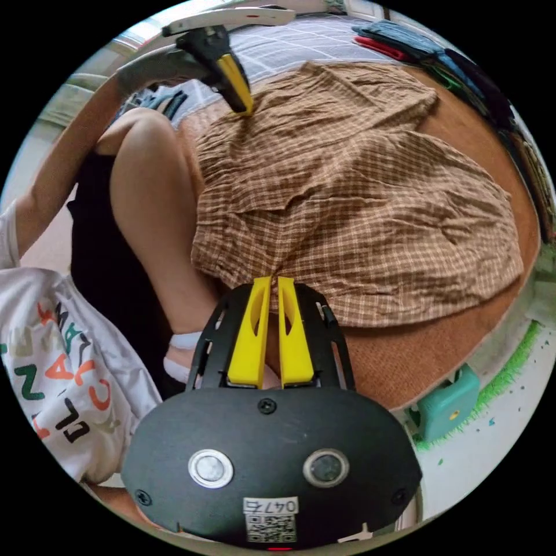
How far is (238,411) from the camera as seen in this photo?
4.3 centimetres

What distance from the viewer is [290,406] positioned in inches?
1.76

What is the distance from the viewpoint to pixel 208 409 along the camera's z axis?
0.042 meters

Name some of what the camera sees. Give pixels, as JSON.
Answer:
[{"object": "teal stool", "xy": [449, 405]}, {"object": "pants", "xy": [359, 190]}]
